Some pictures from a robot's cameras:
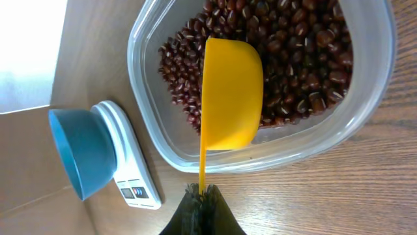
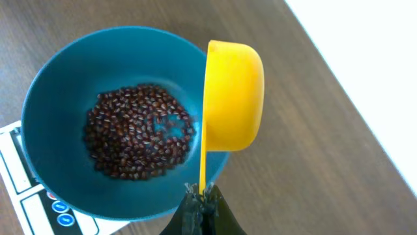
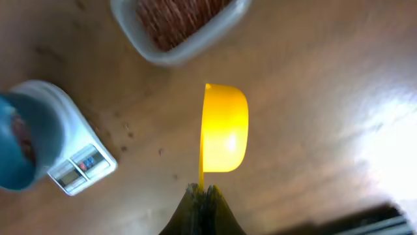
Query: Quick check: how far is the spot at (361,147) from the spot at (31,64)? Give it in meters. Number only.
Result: 0.592
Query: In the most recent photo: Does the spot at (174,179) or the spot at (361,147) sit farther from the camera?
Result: spot at (174,179)
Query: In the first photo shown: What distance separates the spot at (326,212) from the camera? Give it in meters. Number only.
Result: 0.163
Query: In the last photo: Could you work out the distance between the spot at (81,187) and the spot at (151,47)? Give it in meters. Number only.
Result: 0.336
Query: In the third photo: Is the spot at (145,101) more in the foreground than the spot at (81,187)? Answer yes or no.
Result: yes
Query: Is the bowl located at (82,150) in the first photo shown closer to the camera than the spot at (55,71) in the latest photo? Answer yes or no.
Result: yes
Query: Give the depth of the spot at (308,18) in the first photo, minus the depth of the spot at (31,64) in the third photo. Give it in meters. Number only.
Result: -0.306
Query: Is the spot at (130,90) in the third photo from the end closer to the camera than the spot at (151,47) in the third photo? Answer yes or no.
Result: no
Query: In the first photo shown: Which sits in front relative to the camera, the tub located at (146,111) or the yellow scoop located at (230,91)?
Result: yellow scoop
